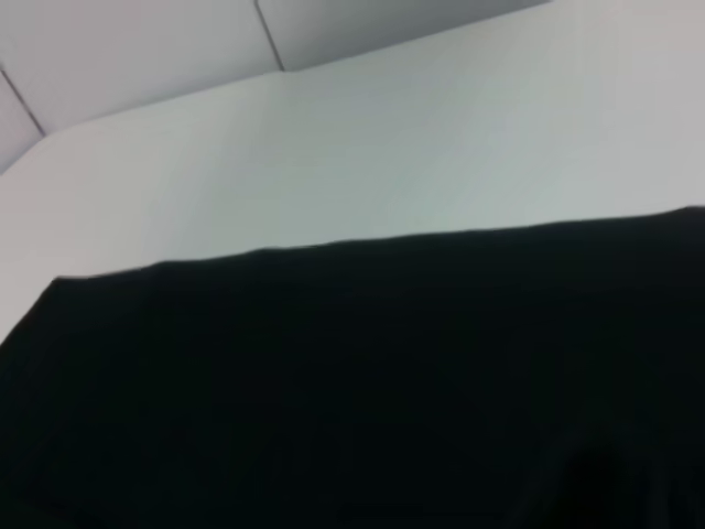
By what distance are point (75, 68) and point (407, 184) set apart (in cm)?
62.5

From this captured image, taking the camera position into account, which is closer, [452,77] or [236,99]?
[452,77]

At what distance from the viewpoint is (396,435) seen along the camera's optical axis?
34.3 centimetres

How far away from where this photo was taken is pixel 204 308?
1.641ft

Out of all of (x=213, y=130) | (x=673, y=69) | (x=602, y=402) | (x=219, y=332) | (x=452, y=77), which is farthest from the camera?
(x=213, y=130)

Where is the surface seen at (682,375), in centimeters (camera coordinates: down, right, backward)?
(5.1, 15.1, -31.4)

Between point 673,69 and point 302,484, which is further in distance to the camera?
point 673,69

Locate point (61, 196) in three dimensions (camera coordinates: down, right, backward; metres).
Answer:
(-0.083, -0.354, -0.800)

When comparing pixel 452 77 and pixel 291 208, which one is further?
pixel 452 77

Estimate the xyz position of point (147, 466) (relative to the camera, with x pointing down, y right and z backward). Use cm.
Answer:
(11.6, -12.2, -38.9)

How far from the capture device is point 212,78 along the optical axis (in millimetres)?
910

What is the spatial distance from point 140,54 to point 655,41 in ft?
2.11

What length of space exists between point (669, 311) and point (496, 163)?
21.1 cm

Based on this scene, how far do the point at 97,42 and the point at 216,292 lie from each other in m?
0.57

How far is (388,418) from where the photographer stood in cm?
35.4

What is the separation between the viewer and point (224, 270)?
534 millimetres

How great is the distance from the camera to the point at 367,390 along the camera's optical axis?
0.38 m

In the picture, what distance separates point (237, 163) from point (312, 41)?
0.781ft

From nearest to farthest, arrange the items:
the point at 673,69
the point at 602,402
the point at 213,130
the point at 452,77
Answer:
the point at 602,402, the point at 673,69, the point at 452,77, the point at 213,130

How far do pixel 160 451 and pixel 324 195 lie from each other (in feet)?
0.87

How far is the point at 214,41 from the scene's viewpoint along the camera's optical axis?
2.856 feet

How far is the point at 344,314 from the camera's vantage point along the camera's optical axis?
0.44 metres

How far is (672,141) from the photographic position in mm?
466
